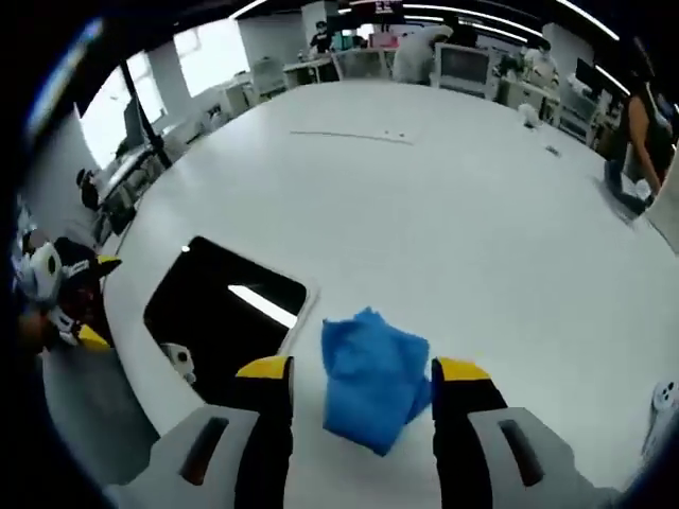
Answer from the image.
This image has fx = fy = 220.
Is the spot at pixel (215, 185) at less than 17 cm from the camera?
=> nope
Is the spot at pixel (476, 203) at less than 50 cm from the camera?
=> yep
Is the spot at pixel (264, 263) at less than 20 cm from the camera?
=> nope
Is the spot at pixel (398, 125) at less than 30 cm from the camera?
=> nope
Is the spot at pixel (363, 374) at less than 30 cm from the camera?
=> yep
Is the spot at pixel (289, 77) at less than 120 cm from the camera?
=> nope
